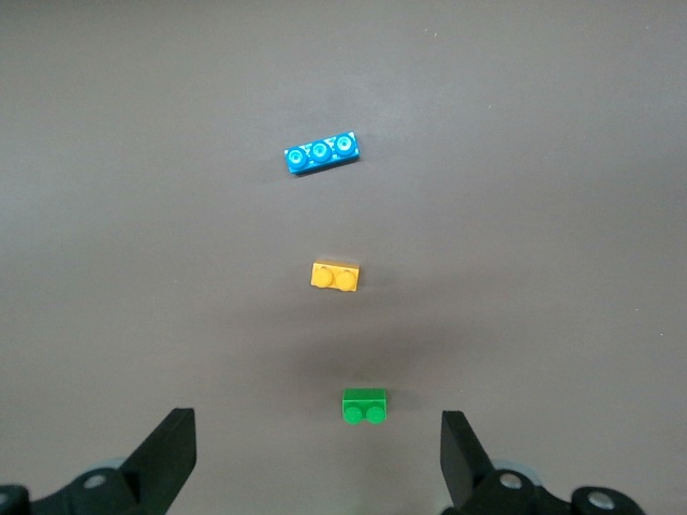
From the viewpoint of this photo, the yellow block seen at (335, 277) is five hundred sixty-three millimetres away.
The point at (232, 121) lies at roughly five hundred seventy-one millimetres from the camera.
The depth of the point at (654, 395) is six hundred twenty millimetres.
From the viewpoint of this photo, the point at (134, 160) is five hundred eighty-three millimetres away.
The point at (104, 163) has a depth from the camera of five hundred eighty-five millimetres.
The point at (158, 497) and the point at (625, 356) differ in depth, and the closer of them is the point at (158, 497).
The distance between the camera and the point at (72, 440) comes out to six hundred sixty millimetres.
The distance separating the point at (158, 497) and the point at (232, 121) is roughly five hundred thirty-one millimetres.
